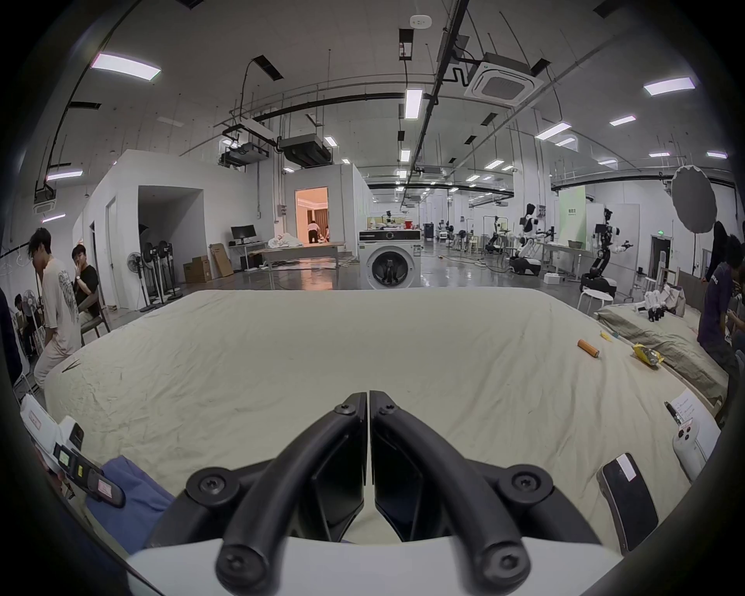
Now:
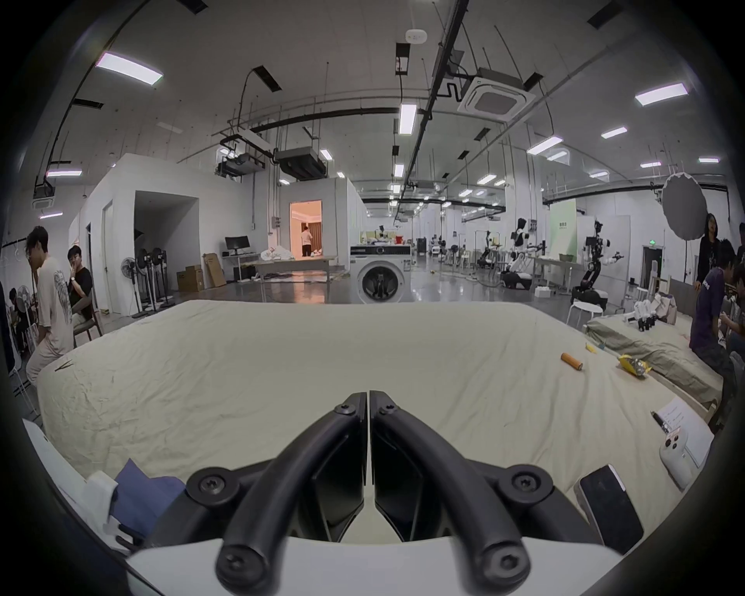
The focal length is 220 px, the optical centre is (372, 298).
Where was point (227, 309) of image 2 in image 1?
[237, 298]
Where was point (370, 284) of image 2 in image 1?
[379, 270]
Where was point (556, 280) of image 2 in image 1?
[565, 266]
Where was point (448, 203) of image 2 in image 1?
[455, 188]
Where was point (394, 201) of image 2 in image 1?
[400, 187]
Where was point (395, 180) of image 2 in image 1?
[401, 166]
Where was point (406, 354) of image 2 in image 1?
[424, 340]
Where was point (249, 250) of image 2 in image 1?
[255, 239]
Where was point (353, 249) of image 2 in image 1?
[362, 235]
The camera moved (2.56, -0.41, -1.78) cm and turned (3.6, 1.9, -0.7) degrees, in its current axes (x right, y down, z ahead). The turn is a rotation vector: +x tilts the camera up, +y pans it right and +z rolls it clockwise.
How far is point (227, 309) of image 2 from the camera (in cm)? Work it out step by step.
Same point in image 1: (237, 298)
Lens distortion: too large to triangulate
Estimated depth ≈ 92.5 cm
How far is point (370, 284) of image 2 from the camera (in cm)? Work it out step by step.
Same point in image 1: (379, 270)
Lens distortion: small
Corrected for the turn = (379, 270) rotated by (-3.6, -1.9, 0.7) degrees = (372, 284)
Shift in x = 372 - 370 = 2 px, too small to triangulate
Estimated depth ≈ 217.9 cm
